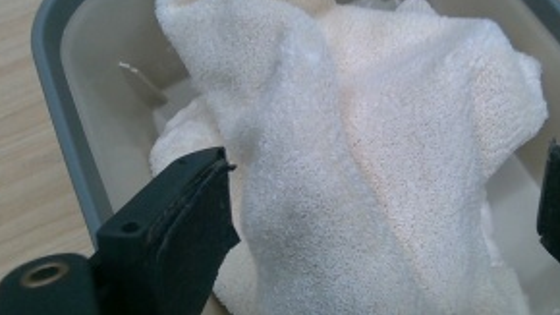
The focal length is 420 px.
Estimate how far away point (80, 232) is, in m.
0.23
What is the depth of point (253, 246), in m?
0.14
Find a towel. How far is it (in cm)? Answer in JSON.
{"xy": [367, 107], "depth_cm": 15.5}
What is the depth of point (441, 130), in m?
0.14
